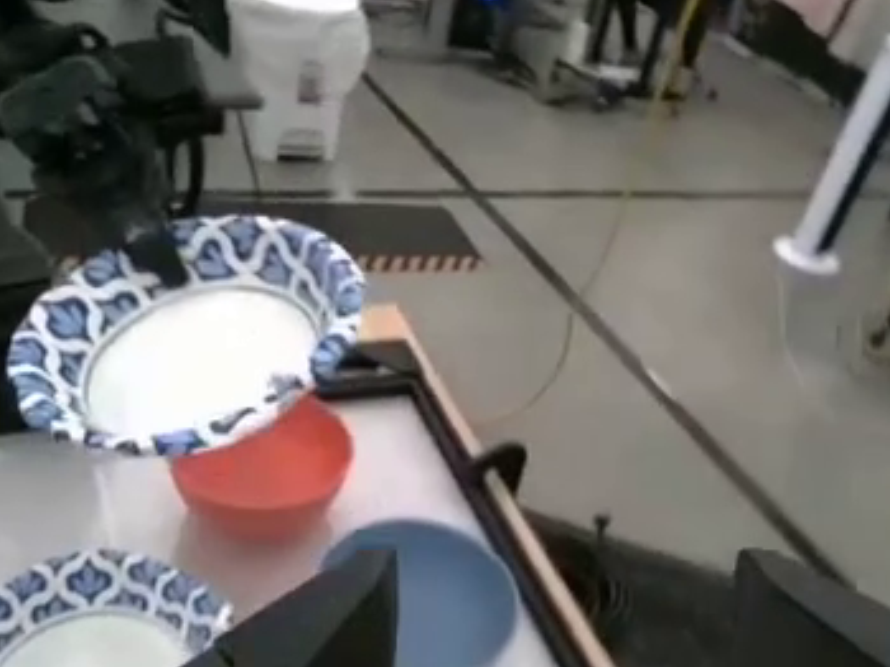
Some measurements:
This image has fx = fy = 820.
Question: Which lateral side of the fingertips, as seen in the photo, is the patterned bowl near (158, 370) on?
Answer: left

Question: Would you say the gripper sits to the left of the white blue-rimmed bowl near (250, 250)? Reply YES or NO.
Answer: NO

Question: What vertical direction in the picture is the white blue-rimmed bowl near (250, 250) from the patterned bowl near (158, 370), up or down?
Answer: up

